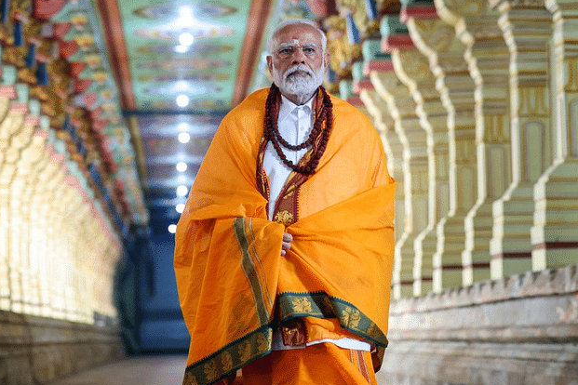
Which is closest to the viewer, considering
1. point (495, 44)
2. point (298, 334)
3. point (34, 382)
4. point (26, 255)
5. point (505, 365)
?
point (298, 334)

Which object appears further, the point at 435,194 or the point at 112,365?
the point at 112,365

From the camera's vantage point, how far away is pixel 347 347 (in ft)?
12.7

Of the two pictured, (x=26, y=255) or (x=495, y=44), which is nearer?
(x=495, y=44)

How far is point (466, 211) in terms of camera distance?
8.81 meters

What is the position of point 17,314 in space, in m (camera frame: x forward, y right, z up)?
(12.23, -3.08, -1.39)

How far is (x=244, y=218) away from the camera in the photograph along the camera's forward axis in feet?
12.8

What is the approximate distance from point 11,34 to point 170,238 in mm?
27105

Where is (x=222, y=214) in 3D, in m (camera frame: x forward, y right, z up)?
(3.96, -0.24, -0.08)

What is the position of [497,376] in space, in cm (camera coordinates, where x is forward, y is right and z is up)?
(584, 113, -100)

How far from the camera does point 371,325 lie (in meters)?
3.88

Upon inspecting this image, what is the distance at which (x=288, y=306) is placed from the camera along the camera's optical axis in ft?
12.4

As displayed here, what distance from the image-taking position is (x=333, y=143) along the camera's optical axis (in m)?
4.10

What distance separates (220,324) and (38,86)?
11321mm

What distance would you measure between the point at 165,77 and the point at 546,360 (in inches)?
585

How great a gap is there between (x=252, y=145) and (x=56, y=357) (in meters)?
11.8

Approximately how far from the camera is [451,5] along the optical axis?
24.8ft

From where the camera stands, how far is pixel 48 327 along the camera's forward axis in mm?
15071

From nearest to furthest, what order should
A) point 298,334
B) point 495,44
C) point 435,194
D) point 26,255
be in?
point 298,334 < point 495,44 < point 435,194 < point 26,255

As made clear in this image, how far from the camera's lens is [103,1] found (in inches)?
572

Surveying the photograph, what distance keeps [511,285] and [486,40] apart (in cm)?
241

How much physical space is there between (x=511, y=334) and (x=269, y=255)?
241 cm
